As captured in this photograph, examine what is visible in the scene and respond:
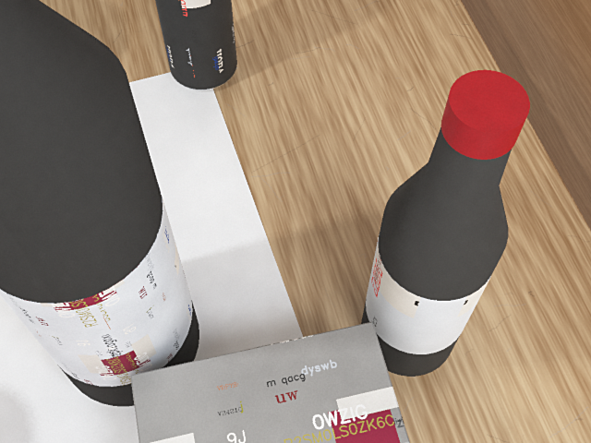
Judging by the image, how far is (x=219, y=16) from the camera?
0.516 meters

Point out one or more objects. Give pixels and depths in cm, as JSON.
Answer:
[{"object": "bottle", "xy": [445, 227], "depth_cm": 32.5}]

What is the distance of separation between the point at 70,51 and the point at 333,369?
0.216m

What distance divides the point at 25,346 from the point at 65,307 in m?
0.170

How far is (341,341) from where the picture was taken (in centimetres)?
39.6

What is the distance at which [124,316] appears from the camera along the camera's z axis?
349 millimetres

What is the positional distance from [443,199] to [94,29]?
0.401 m

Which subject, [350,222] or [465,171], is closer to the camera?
[465,171]

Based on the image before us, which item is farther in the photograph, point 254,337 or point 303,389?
point 254,337

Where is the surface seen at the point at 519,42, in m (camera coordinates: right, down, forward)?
(0.190, -0.152, 0.634)

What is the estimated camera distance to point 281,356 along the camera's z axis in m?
0.392

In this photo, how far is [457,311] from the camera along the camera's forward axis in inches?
14.96

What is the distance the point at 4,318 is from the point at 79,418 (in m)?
0.087

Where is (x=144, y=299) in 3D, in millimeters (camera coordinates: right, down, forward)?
(-72, 37, 352)

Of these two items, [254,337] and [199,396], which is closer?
[199,396]

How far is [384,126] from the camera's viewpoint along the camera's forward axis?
22.07 inches

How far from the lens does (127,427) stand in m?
0.446

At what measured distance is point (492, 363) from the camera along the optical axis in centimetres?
46.8
